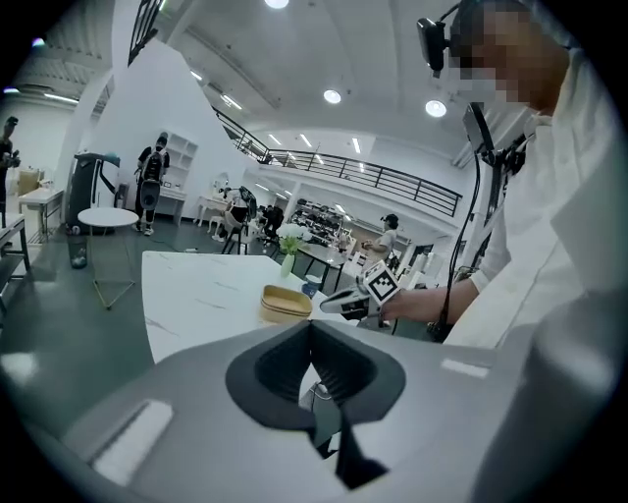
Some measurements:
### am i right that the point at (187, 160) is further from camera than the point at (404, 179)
no

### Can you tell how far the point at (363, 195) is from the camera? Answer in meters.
approximately 4.07 m

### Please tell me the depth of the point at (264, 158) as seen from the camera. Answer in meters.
approximately 5.82 m

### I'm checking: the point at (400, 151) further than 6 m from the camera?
no

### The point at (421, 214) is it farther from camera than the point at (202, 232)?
yes

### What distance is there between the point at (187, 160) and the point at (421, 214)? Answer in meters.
approximately 5.90 m

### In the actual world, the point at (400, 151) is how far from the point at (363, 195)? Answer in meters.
approximately 2.01 m

